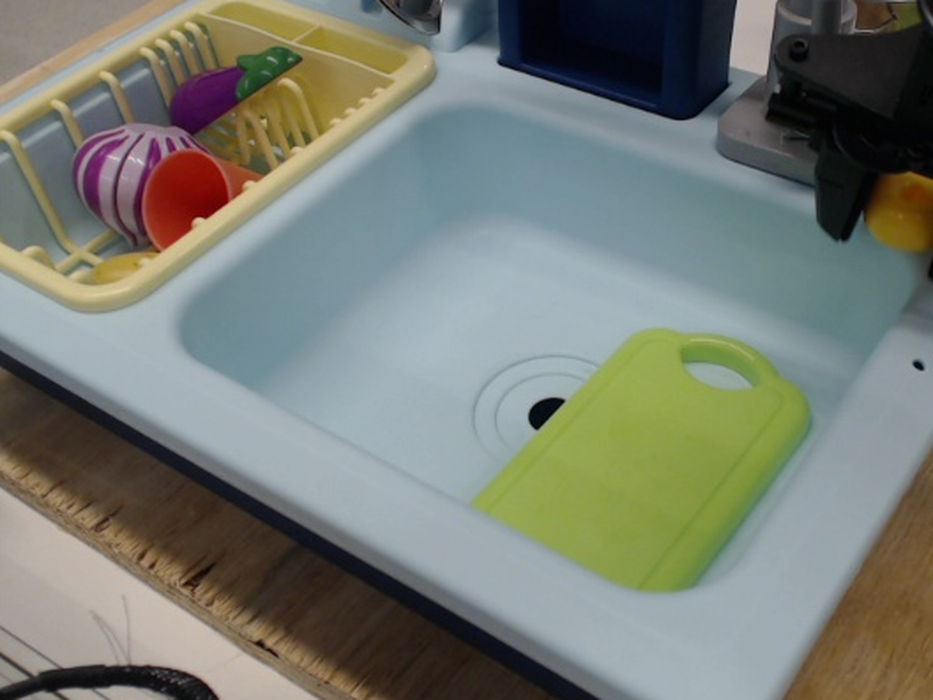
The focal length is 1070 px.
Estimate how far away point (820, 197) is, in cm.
33.1
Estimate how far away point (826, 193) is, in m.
0.33
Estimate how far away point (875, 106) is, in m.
0.29
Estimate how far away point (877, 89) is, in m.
0.29
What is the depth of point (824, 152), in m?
0.31
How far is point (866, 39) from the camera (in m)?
0.30
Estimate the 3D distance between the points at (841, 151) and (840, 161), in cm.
0.4
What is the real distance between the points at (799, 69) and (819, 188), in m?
0.04
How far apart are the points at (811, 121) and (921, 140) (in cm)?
3.7
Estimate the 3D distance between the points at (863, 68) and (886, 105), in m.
0.01
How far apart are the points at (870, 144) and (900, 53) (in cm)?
2.6
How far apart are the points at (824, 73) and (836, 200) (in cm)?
4.4
